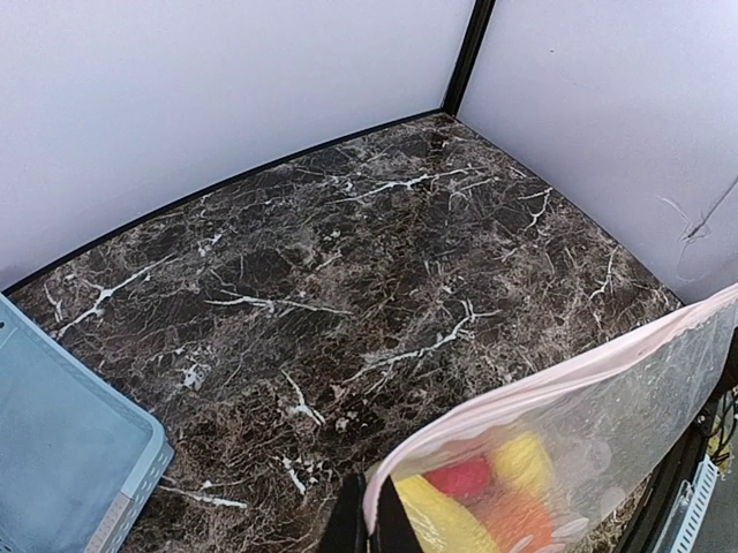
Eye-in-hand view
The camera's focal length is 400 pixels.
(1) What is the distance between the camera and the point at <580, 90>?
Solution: Around 24.5 inches.
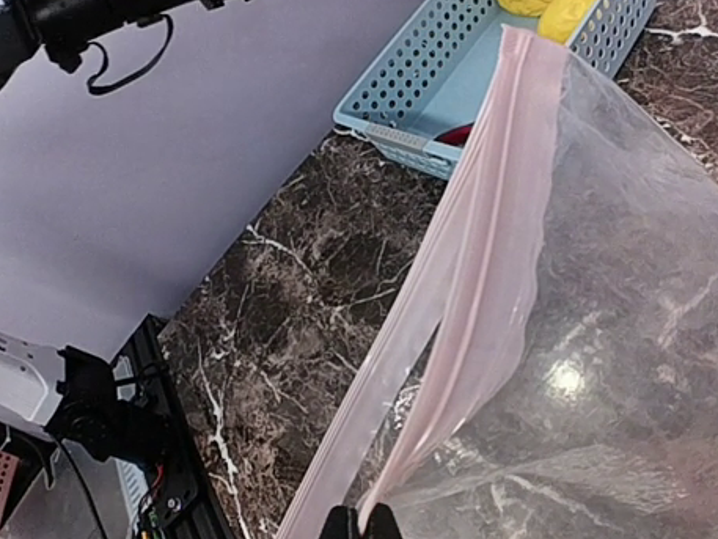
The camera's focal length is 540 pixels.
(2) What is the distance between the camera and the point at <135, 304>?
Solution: Around 27.0 inches.
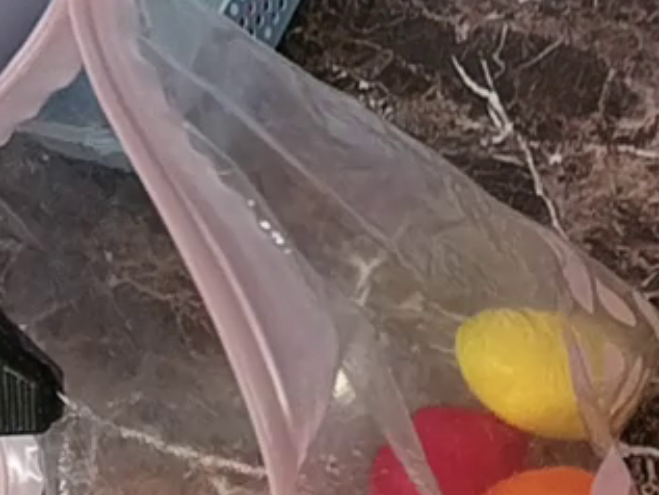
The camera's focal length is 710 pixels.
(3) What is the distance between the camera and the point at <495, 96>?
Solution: Around 18.3 inches.
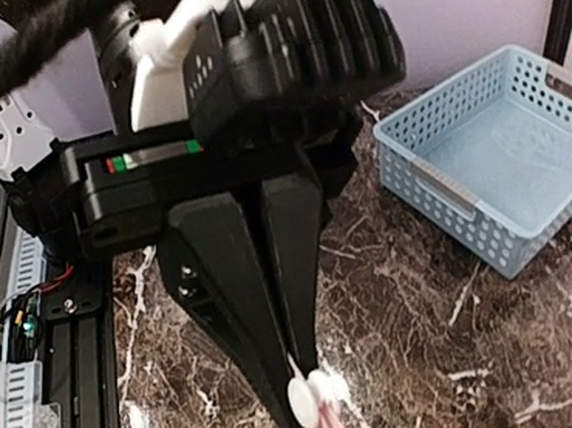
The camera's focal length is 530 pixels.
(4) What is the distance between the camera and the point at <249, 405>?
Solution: Around 17.3 inches.
